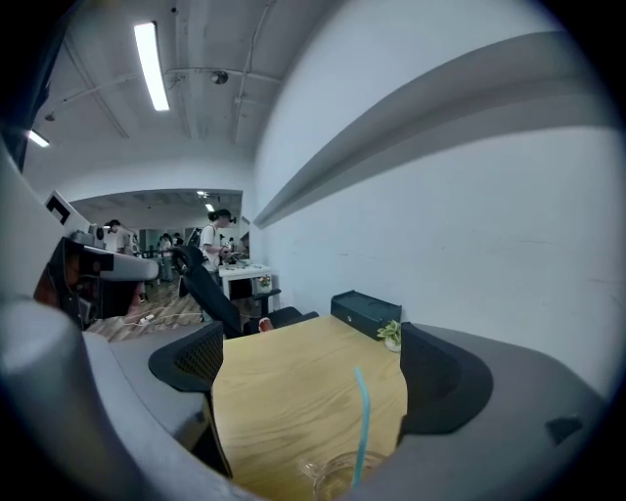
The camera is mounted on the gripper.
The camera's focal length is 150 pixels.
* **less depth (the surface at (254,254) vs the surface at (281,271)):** surface at (281,271)
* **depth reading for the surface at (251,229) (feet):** 9
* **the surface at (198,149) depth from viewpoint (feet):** 7
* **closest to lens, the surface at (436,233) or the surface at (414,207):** surface at (436,233)
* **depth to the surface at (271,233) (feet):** 6
